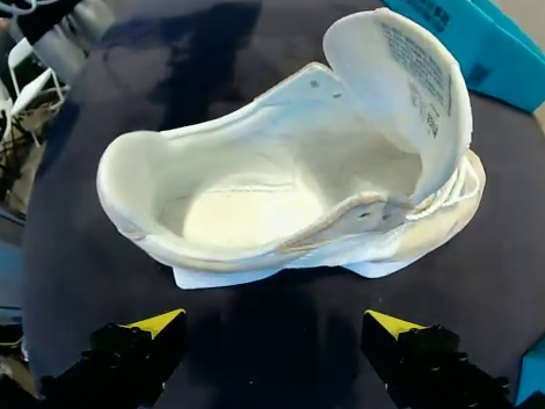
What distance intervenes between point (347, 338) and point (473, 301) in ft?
0.476

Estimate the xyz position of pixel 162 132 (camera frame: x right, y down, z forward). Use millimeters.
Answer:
(-58, -39, 117)

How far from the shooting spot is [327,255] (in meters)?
0.118

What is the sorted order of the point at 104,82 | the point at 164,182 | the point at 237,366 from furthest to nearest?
the point at 104,82 → the point at 237,366 → the point at 164,182

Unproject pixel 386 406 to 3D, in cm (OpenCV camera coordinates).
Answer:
(10.1, 17.4, 14.1)

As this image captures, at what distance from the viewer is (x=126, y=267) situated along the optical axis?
18.8 cm

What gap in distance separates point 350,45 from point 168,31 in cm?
40.6

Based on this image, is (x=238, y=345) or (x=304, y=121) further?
(x=238, y=345)

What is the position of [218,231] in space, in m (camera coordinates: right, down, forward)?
(-0.037, 0.018, 0.162)

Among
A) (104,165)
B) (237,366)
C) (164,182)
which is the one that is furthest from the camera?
(237,366)

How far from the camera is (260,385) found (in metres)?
0.154

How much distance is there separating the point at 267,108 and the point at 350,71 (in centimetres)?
5.1

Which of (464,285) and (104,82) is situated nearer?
(464,285)

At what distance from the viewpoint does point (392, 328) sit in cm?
7.5

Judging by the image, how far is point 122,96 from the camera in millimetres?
265

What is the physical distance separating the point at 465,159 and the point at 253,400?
24.4cm

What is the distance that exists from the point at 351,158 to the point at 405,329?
0.343 feet

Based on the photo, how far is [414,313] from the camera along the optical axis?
0.170m

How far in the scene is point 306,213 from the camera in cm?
16.9

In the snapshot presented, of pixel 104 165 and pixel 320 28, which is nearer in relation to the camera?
pixel 104 165

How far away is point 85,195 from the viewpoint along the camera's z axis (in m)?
0.215

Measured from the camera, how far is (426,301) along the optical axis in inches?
6.82

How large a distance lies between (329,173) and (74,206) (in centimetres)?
26.8
